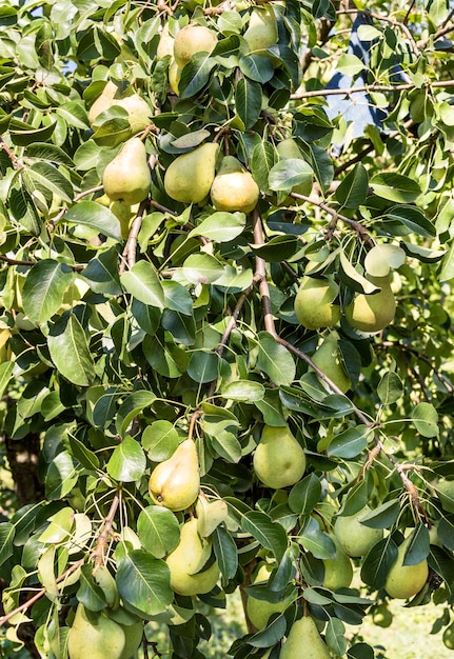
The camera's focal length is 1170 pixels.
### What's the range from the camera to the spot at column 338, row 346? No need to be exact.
1.7 metres

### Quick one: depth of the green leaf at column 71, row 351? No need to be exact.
1.5 metres

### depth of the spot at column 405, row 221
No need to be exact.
1.5 metres

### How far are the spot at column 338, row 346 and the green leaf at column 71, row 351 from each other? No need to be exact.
0.4 metres

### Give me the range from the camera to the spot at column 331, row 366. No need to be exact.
1.6 metres

